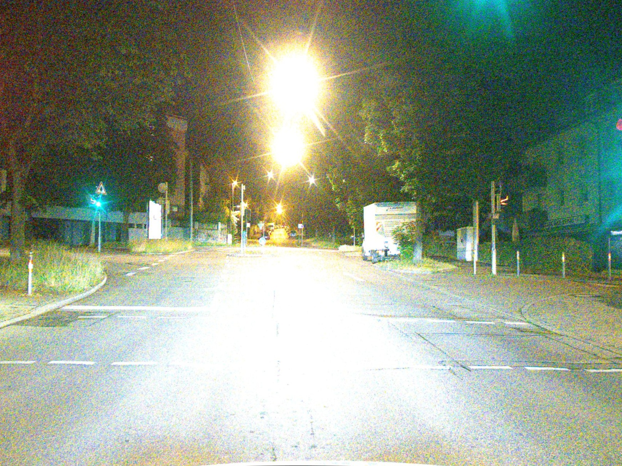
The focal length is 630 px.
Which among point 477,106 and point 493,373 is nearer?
point 493,373

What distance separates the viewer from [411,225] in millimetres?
31682

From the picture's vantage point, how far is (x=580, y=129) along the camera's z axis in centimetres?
3962

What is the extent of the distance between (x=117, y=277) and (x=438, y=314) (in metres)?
11.6

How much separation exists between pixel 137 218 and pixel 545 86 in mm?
44943

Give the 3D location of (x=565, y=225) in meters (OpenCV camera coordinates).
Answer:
(16.74, -0.48, 41.72)

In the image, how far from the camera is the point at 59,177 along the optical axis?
4139cm

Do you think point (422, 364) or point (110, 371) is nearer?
point (110, 371)

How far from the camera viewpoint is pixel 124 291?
15.8m

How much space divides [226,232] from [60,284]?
6052 centimetres

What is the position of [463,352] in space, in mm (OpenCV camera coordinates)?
(1986, 1493, 8252)

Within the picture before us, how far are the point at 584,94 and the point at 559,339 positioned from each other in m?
35.1

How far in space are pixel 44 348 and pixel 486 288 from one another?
1295 centimetres

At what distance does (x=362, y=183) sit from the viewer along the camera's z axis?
43.1 metres

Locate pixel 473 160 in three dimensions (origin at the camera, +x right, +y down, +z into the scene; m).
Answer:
(6.57, -2.81, 25.59)

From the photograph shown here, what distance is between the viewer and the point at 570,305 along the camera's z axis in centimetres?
1355

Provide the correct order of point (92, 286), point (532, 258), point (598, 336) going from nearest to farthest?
point (598, 336) → point (92, 286) → point (532, 258)

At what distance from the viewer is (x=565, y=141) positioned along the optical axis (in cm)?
4183

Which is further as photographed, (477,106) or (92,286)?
(477,106)

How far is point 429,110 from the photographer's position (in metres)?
25.2

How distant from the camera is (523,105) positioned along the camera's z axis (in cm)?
2813

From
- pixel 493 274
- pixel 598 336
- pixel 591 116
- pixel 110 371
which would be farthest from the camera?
pixel 591 116

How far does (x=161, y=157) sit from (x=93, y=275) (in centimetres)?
3636
